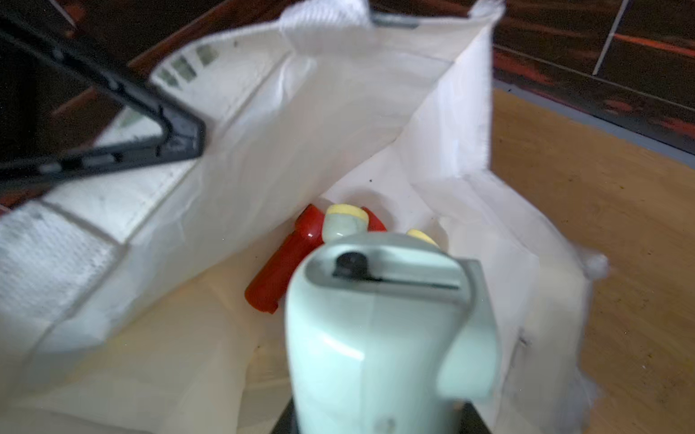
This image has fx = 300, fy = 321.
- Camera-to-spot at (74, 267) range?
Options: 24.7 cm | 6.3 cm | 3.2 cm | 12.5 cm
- 12.5 cm
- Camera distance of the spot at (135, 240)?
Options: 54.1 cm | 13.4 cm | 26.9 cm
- 13.4 cm
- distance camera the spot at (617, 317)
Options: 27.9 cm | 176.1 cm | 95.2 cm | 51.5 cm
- 27.9 cm
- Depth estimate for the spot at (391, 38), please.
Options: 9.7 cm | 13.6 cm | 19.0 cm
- 13.6 cm
